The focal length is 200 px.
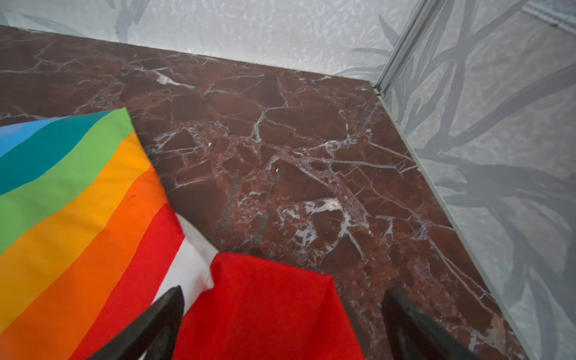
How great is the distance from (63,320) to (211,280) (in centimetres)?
9.3

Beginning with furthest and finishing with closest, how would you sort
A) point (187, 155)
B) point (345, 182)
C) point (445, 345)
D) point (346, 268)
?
point (345, 182)
point (187, 155)
point (346, 268)
point (445, 345)

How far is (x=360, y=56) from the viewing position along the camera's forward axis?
48.4 cm

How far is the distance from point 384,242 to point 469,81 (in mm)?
311

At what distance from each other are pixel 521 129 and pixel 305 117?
29.8 centimetres

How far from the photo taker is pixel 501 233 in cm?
28.9

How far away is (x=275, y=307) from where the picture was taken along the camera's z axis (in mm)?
158

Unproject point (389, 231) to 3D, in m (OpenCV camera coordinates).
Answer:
(0.141, 0.060, 0.260)

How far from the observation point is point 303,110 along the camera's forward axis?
37.5 centimetres

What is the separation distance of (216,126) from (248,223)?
0.522ft

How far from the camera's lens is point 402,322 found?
7.8cm

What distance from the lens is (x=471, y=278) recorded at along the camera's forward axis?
0.800 feet

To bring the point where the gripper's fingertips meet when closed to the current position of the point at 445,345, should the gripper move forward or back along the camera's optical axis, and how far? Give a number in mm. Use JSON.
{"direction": "back", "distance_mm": 33}

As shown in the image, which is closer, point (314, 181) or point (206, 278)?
point (206, 278)

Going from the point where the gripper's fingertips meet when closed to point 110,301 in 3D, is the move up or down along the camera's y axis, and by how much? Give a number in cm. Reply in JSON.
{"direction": "down", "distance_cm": 2.8}

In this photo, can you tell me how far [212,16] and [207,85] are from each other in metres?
0.153

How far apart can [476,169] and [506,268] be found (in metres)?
0.137

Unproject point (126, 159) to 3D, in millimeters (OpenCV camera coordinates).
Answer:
(-160, -21, 211)

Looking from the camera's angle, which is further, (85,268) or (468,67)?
(468,67)

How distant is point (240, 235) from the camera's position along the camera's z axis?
0.224 m

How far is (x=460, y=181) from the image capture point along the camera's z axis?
346mm

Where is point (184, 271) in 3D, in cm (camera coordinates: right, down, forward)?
(-7.0, 6.2, 14.8)

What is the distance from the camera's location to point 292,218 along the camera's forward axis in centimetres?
24.6

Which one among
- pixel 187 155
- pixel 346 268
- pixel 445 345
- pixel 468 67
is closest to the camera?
pixel 445 345

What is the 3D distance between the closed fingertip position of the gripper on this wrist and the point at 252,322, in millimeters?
73

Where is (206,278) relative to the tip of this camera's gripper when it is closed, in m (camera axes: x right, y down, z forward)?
(-0.055, 0.018, 0.059)

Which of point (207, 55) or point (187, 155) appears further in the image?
point (207, 55)
